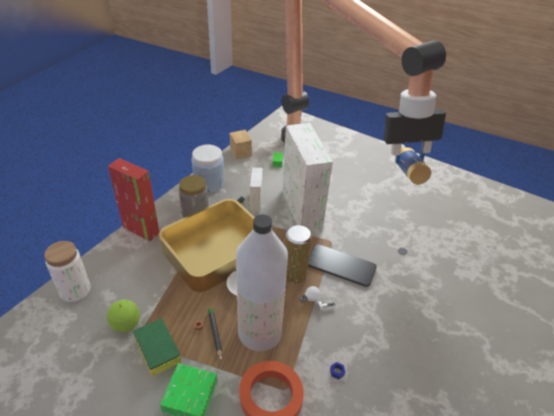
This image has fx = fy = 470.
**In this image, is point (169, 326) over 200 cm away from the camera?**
Nope

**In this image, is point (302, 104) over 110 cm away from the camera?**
Yep

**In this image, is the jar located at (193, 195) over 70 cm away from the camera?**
Yep

